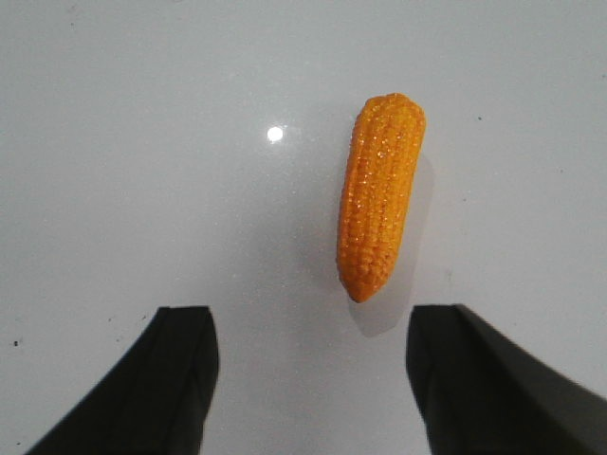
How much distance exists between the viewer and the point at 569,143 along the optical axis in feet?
1.067

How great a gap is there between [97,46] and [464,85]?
303mm

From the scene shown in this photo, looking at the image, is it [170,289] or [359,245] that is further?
[170,289]

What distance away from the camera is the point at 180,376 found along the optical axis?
86 mm

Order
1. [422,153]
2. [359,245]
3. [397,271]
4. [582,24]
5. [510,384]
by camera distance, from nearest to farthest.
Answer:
[510,384], [359,245], [397,271], [422,153], [582,24]

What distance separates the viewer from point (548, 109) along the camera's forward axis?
33.6cm

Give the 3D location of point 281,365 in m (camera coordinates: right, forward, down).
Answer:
(-0.012, 0.291, 0.093)

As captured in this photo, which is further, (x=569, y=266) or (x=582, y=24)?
(x=582, y=24)

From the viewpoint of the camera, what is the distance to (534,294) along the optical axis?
0.291 metres

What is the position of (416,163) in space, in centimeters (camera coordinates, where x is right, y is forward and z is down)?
(7.5, 30.3, -3.4)

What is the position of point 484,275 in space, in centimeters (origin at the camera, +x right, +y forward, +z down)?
(11.7, 29.9, 3.7)

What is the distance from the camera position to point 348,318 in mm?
298

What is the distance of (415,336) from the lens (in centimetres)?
10.4

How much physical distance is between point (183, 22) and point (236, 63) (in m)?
0.068

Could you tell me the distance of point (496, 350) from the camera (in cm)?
8.7

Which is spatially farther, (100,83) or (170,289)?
(100,83)

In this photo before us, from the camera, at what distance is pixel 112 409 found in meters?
0.078

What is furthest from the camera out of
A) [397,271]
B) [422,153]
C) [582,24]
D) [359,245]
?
[582,24]

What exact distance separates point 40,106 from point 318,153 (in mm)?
232

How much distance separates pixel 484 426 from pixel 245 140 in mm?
299

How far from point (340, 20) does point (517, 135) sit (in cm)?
16.8

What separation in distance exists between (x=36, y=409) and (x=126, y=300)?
3.28 inches

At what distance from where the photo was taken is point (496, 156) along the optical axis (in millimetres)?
327
